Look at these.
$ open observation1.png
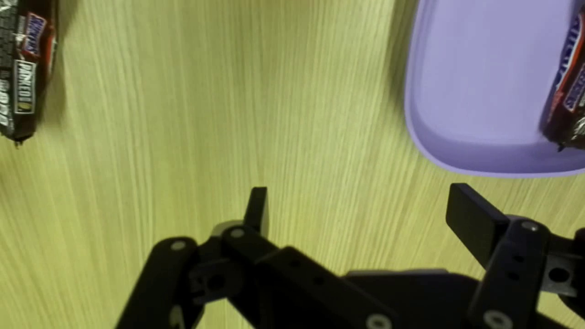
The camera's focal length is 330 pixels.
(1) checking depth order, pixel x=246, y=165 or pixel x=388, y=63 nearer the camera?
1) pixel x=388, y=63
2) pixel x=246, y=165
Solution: 1)
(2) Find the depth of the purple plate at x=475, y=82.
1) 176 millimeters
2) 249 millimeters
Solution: 2)
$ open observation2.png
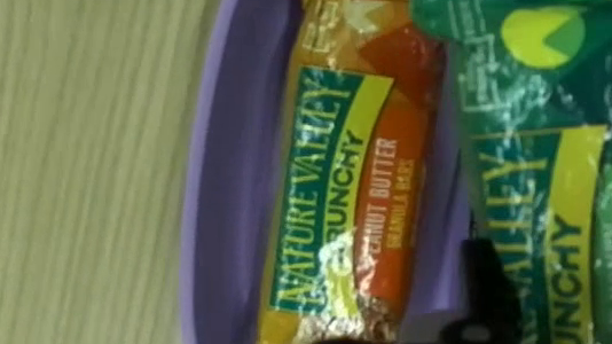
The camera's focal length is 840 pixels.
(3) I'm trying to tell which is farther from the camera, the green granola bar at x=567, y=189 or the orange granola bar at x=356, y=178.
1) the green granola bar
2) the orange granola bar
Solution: 2)
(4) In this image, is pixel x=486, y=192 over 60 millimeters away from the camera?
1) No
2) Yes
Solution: 2)
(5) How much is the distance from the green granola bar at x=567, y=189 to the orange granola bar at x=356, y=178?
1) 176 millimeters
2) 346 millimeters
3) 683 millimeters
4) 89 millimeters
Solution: 4)
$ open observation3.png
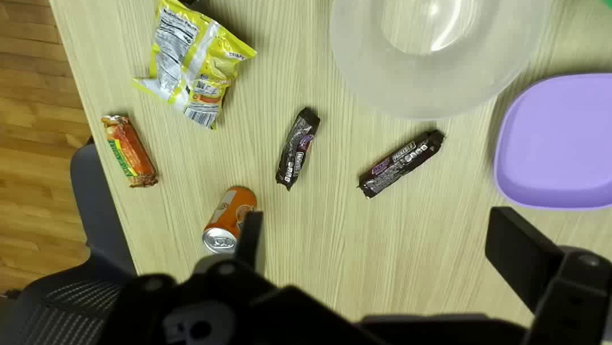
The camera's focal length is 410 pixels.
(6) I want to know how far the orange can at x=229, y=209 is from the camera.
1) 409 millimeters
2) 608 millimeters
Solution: 2)
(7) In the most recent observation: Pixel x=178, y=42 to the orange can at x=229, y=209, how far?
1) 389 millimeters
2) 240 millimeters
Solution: 2)
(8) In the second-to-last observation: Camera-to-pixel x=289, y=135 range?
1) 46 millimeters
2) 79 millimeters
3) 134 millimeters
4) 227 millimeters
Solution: 4)
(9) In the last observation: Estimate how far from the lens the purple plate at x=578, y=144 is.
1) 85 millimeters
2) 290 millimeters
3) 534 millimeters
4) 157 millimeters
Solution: 3)
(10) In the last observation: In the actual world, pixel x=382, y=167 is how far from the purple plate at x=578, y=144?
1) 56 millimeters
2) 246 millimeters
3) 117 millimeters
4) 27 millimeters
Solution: 2)
